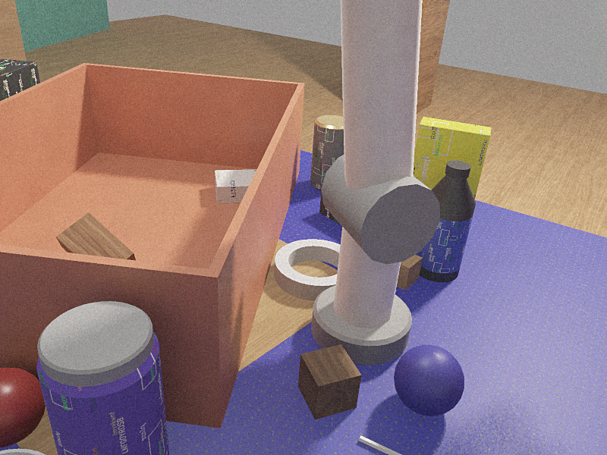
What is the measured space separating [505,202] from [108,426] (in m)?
2.289

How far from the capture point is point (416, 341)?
2.014 feet

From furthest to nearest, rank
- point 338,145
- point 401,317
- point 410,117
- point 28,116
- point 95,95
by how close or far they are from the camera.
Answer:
point 95,95 → point 338,145 → point 28,116 → point 401,317 → point 410,117

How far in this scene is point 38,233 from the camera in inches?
29.99

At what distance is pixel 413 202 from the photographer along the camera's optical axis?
49.1 centimetres

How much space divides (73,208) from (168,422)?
0.461 metres

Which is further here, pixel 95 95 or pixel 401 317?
pixel 95 95

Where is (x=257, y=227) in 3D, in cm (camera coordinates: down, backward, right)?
(0.0, -57.9, -5.0)

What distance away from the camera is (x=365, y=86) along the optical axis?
1.457 ft

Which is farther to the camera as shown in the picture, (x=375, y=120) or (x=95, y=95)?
(x=95, y=95)

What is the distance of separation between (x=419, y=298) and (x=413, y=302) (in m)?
0.013

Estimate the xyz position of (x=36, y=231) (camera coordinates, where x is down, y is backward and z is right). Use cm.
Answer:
(0.6, -76.5, -38.4)

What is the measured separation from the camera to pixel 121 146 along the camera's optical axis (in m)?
1.018

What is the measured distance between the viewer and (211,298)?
419 mm

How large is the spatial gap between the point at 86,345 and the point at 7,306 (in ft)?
0.425

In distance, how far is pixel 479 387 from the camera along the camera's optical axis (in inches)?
21.96

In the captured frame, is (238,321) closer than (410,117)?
No

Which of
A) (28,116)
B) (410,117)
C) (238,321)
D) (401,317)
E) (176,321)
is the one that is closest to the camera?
(176,321)

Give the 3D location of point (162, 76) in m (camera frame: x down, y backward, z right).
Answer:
(-0.268, -0.942, -0.249)

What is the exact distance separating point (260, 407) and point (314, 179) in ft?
1.657

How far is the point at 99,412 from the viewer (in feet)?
1.181

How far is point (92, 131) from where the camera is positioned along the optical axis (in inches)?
39.16

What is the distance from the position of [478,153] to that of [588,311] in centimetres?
24.7
